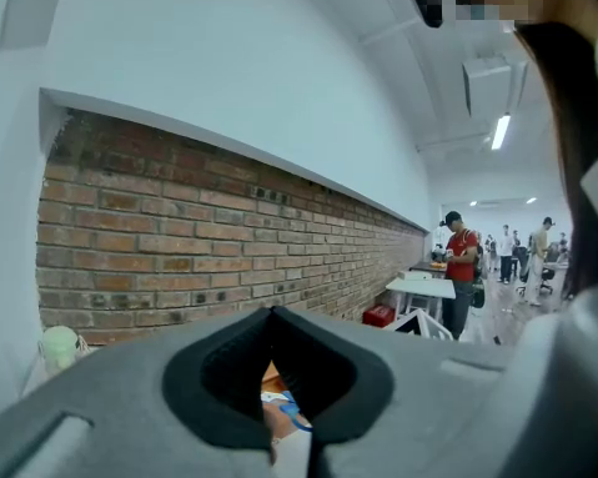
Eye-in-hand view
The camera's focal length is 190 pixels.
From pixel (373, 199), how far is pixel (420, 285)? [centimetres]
Close to 115 centimetres.
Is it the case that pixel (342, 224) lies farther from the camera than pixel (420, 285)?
Nope.
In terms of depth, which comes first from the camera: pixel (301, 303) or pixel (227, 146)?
I'd say pixel (227, 146).
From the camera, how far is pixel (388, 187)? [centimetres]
Looks like 160 centimetres.
